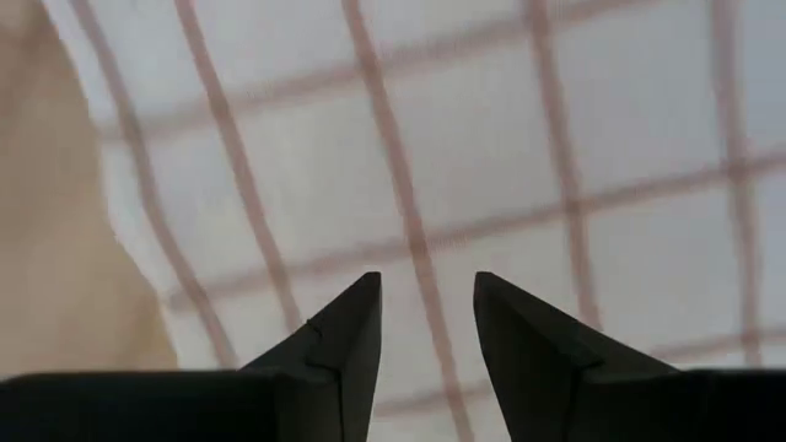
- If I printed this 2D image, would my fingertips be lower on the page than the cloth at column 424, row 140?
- yes
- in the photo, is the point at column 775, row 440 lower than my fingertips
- yes
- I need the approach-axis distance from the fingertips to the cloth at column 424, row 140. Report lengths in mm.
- 57 millimetres
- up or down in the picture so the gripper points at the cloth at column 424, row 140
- up
